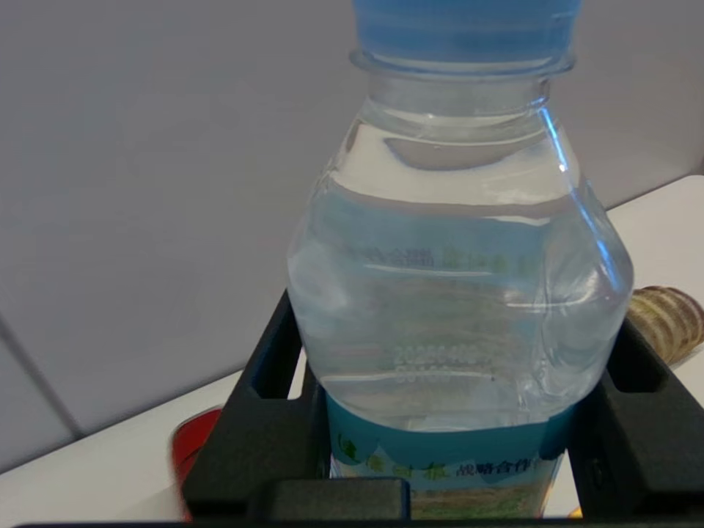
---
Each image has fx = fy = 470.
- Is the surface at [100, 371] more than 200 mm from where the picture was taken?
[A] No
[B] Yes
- [B]
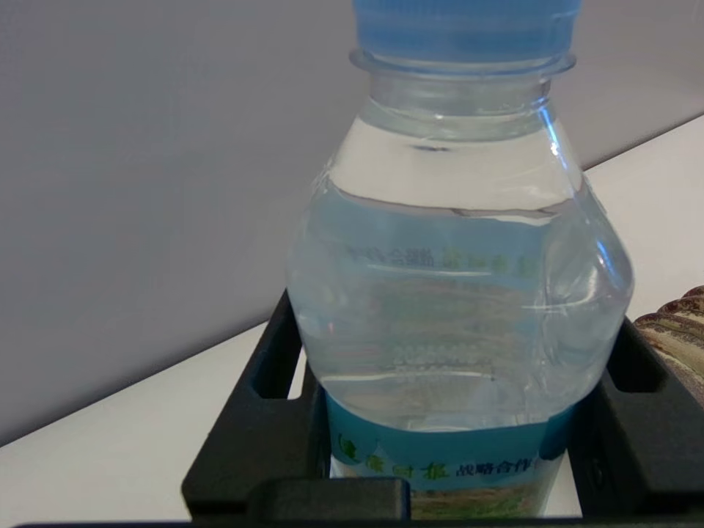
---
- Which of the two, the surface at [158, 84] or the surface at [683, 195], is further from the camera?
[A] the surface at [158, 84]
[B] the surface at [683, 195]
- [B]
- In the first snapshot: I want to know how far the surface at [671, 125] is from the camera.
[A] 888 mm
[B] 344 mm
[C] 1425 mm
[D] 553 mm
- [D]
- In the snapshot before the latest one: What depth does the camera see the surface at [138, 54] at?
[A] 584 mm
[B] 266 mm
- [B]
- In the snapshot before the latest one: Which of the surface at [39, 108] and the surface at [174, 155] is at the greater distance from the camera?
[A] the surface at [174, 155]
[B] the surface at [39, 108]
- [A]
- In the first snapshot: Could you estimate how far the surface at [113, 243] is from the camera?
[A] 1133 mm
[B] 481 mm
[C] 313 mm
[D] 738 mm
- [C]
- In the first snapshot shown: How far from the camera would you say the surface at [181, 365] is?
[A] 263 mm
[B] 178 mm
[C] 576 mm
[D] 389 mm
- [D]
